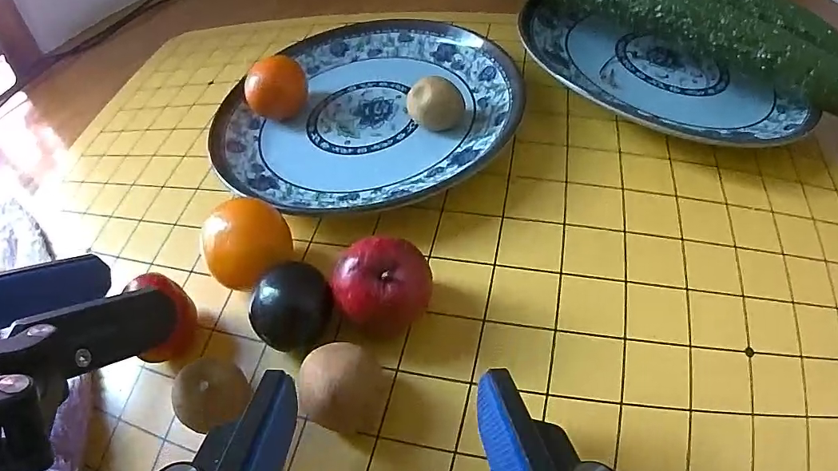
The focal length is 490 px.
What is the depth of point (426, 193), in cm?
17.6
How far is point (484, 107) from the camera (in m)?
0.21
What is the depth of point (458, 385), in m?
0.14
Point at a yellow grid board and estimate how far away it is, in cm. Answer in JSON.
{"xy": [683, 304], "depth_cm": 14.7}
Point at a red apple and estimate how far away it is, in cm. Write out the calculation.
Pixel: (381, 279)
Endpoints: (347, 318), (417, 248)
Apparent size = √((417 - 347)² + (318 - 248)²) = 99 px
Real size ≈ 2.9 cm
Depth = focal length · real size / apparent size = 490 · 2.9 / 99 = 14.4 cm
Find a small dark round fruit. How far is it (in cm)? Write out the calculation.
Pixel: (292, 304)
Endpoints: (271, 345), (311, 265)
Apparent size = √((311 - 271)² + (345 - 265)²) = 89 px
Real size ≈ 2.8 cm
Depth = focal length · real size / apparent size = 490 · 2.8 / 89 = 15.4 cm
